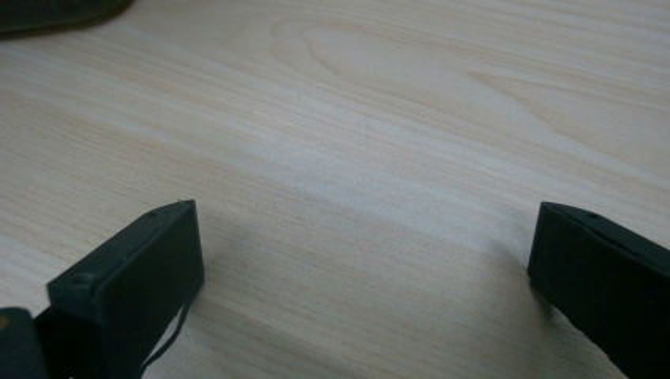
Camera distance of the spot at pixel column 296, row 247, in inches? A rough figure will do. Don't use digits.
Four inches.
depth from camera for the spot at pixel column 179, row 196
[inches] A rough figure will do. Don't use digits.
Four inches.
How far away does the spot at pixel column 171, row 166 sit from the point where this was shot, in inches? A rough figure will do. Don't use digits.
Four inches.
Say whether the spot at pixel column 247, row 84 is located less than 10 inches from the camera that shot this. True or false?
True.
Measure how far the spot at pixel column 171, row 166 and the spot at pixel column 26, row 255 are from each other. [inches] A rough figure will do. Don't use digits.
Two inches.
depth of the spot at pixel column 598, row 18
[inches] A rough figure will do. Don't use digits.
Six inches.
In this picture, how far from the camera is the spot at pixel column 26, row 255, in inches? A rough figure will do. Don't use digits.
Four inches.
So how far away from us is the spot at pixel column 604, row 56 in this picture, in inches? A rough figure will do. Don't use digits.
Five inches.
